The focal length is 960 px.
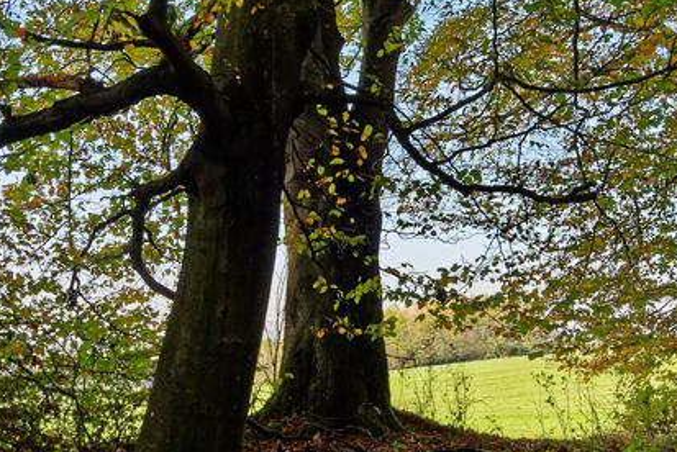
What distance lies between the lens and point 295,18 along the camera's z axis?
734 cm

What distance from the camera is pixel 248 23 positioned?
286 inches

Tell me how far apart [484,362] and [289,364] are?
27.3 m

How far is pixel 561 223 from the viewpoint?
1440 centimetres

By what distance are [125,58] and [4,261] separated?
2994mm

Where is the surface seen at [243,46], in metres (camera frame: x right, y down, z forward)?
(-0.71, -1.36, 7.24)

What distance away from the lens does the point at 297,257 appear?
1265 centimetres

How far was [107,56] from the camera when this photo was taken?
32.4 feet

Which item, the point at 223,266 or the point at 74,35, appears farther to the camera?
the point at 74,35

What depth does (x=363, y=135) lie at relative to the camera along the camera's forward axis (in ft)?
31.1

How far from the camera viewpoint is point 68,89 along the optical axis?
23.9ft

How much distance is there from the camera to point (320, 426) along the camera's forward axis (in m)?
11.5

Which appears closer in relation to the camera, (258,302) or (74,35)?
(258,302)

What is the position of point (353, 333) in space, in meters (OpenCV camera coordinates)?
(0.15, 1.05, 9.55)

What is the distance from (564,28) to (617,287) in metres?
6.52

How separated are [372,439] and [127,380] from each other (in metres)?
3.68

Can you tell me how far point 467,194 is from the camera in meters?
8.59

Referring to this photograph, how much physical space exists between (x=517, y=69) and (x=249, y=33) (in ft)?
11.8

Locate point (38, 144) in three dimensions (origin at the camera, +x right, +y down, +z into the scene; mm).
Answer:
(-3013, -826, 9741)

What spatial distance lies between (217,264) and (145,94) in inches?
52.5
